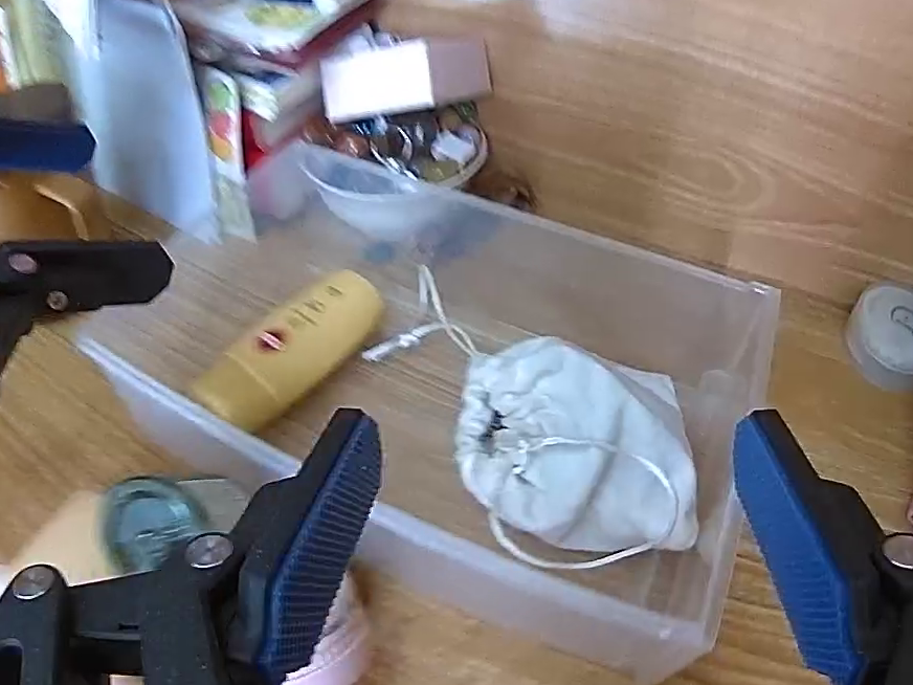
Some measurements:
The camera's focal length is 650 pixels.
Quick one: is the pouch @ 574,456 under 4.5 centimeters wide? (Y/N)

N

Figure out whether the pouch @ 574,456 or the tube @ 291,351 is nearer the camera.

Pretty sure it's the pouch.

